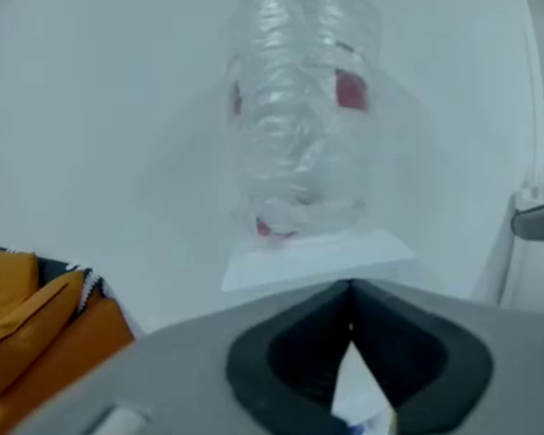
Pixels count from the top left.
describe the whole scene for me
A clear, ribbed plastic item with red patches is seen against a plain white surface, with a flat white piece at its lower end. Orange-brown cushion-like items are at the lower left, and part of a white and grey object shows at the right edge. The grey and black gripper fills the bottom, with a pale pointed object showing in its dark opening.
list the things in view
clear plastic-wrapped item, white flat piece, orange-brown cushion-like items, black gripper part, pale pointed object
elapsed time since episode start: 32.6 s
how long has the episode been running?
The episode has been running for 32.6 s.
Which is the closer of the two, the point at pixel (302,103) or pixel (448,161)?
The point at pixel (302,103).
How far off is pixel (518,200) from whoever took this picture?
0.544 m.
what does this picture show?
A wrist camera view past a grey and black gripper toward a clear plastic-wrapped item with red patches against a white surface.
